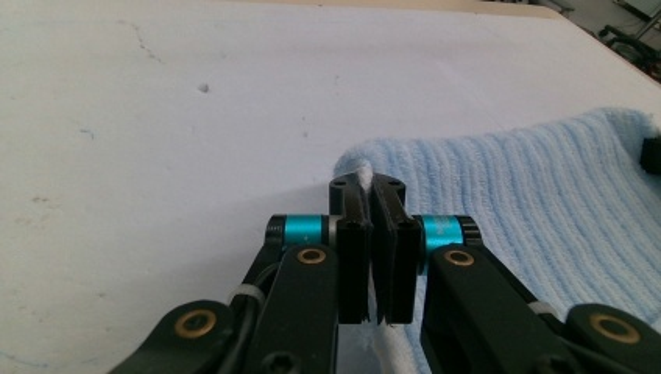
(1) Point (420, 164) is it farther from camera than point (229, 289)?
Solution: yes
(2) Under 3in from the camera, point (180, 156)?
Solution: no
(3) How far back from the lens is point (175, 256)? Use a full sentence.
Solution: Measured from the camera, point (175, 256) is 4.7in away.
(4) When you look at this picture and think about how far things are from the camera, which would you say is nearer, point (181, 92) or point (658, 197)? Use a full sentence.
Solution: Between point (181, 92) and point (658, 197), the one that comes first in depth is point (181, 92).
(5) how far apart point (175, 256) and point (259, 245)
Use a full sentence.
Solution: Going straight from point (175, 256) to point (259, 245) covers 1.2in.
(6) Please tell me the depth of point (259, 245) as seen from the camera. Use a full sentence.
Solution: From where the picture was taken, point (259, 245) is about 5.2in away.
